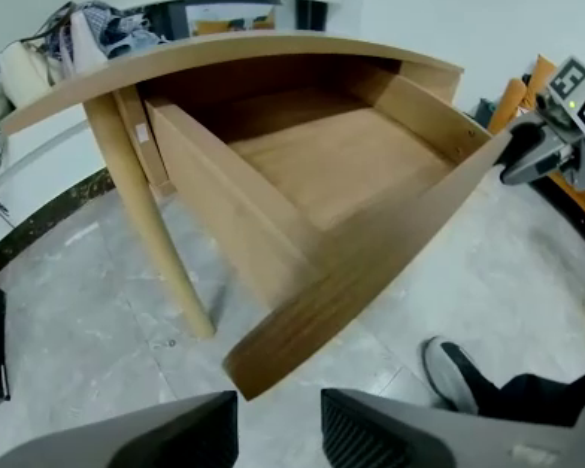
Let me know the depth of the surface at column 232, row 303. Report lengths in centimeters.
47.2 centimeters
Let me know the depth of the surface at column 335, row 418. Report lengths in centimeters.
8.5 centimeters
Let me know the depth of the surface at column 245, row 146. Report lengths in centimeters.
23.1 centimeters
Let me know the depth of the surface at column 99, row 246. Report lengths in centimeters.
55.7 centimeters
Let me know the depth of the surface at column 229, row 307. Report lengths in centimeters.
46.4 centimeters
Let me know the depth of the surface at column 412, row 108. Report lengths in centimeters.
30.1 centimeters
